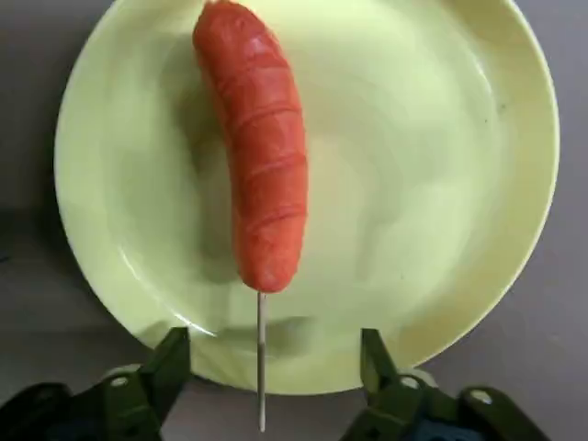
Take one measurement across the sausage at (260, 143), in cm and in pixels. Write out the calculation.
Actual span ≈ 2.6 cm
Opposite edges: (227, 150), (304, 135)
Span in the image = √((304 − 227)² + (150 − 135)²) = 78 px
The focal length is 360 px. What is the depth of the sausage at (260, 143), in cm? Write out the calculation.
Distance = focal length × actual span / span in the image = 360 × 2.6 / 78 = 12.0 cm
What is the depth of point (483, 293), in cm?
16.0
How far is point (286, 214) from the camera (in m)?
0.121
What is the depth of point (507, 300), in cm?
18.0
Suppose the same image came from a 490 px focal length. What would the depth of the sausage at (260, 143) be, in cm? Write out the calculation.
Distance = focal length × actual span / span in the image = 490 × 2.6 / 78 = 16.3 cm
